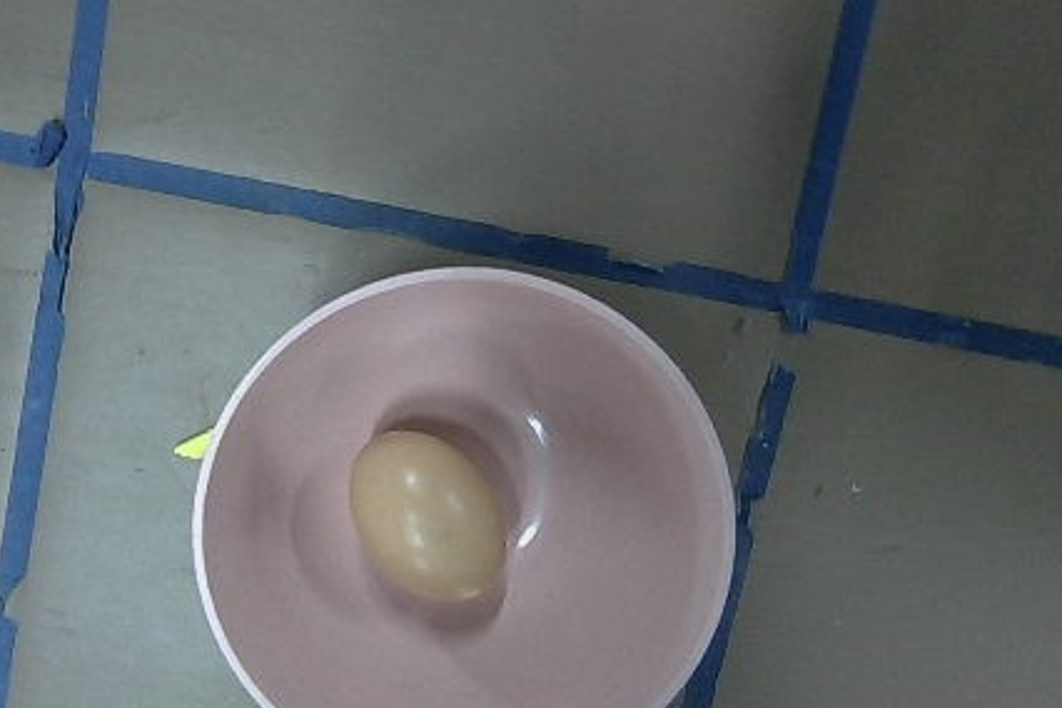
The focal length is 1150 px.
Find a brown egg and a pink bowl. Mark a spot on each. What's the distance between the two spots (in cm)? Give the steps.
Brown egg: at (430, 519), depth ≈ 35.0 cm
Pink bowl: at (512, 689), depth ≈ 36.1 cm
Offset in the image plane ≈ 6.0 cm
Depth offset = 36.1 - 35.0 = 1.1 cm
Total distance = √(offset in the image plane² + depth offset²) = √(6.0² + 1.1²) = 6.1 cm
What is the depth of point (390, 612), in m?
0.38
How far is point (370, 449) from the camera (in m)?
0.36
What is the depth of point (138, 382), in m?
0.38
